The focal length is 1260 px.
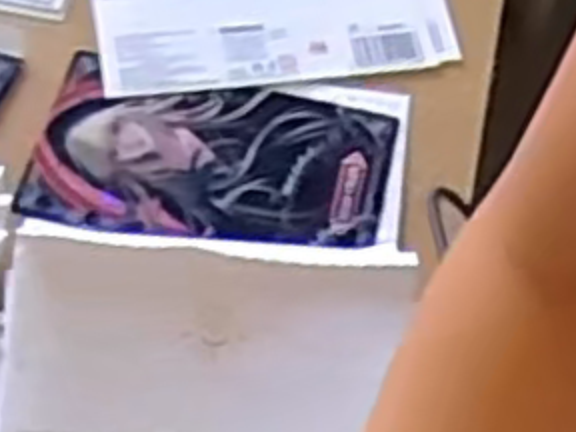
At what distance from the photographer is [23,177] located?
608 mm

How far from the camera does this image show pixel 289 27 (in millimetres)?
669

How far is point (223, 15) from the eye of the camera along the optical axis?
669 mm

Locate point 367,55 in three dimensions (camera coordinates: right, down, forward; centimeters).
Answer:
(4.1, -8.5, 66.5)

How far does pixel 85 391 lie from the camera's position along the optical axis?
530mm

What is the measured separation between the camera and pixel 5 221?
0.577 m

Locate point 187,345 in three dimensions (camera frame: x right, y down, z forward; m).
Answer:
(-0.044, 0.055, 0.543)

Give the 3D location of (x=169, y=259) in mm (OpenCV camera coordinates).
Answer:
(-52, 18, 544)

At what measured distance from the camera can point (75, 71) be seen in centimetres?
65.4

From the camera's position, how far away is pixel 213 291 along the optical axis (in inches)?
21.56

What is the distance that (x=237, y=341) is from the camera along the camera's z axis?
54.7 cm

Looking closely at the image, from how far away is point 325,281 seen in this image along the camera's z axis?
1.823 ft
